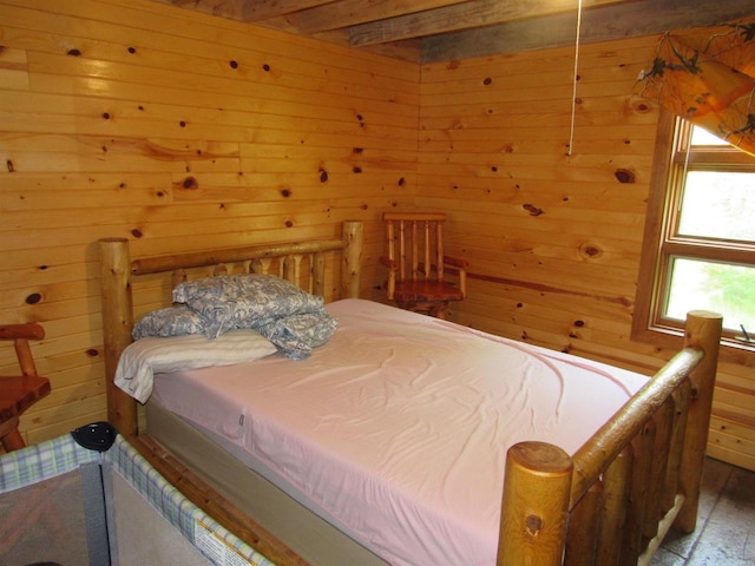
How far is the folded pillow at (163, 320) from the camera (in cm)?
234.4
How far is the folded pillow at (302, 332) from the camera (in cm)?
242.8
